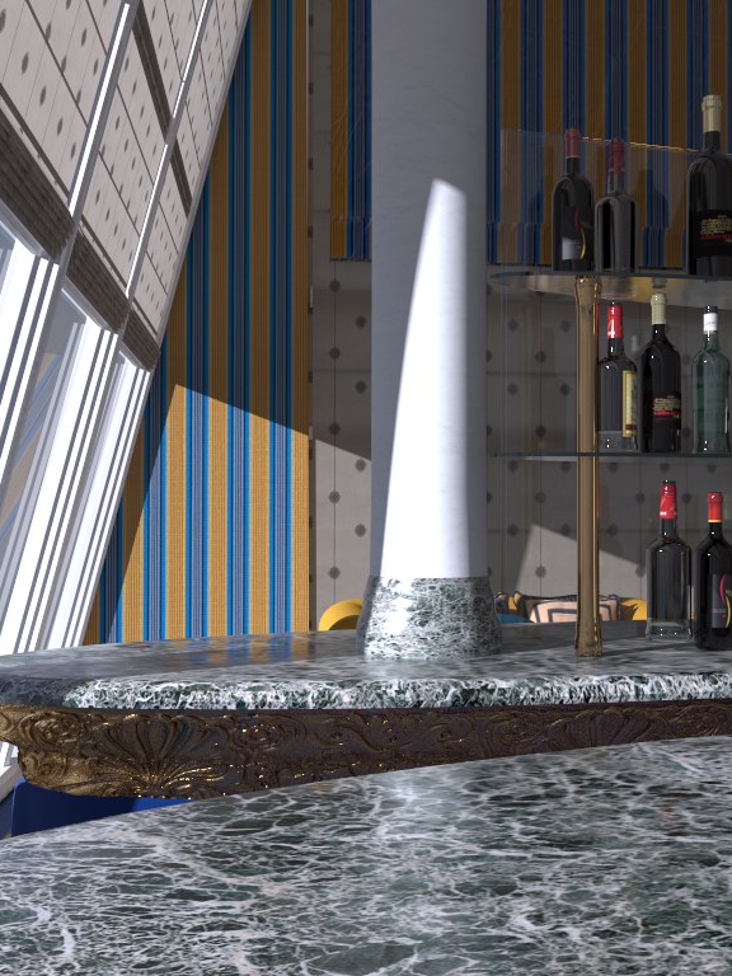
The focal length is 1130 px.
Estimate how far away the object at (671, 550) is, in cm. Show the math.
Endpoints: (668, 480), (668, 639)
Real size ≈ 24.3 cm
Size in the image = 639 − 480 = 159 px
Depth = focal length × real size / size in the image = 1130 × 24.3 / 159 = 172.7 cm
